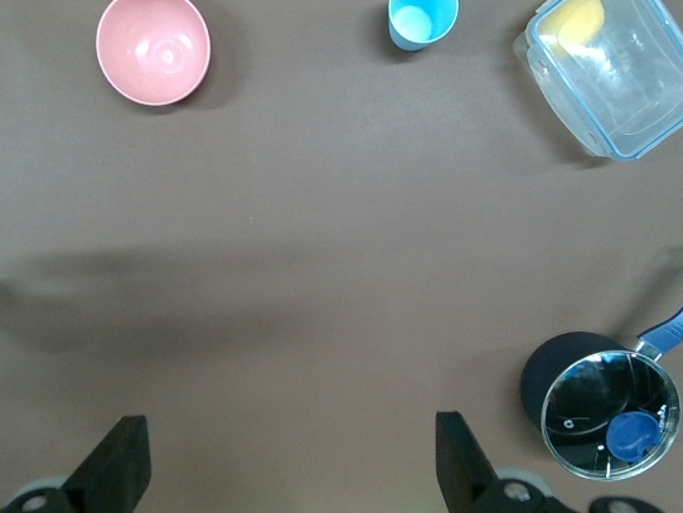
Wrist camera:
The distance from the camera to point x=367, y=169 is 25 inches.
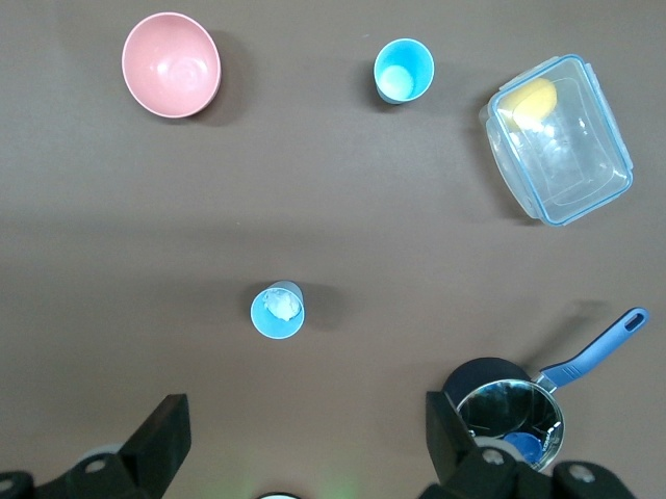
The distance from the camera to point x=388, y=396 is 27 inches.
